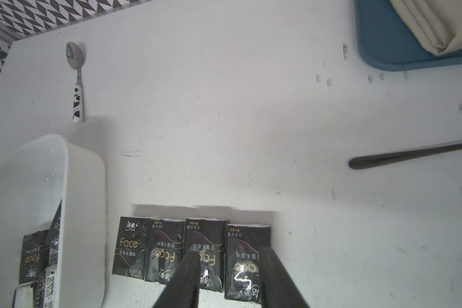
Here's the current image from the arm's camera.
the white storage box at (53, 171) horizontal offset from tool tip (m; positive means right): -0.282
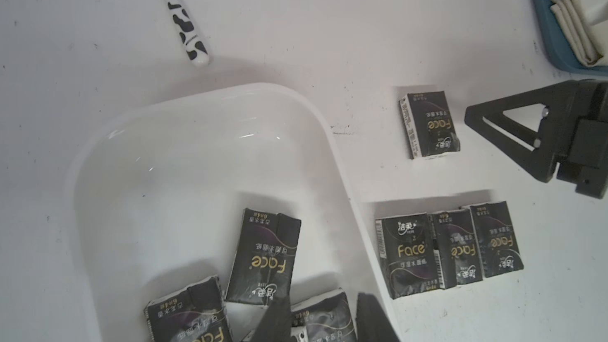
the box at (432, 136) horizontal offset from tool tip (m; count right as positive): +0.136
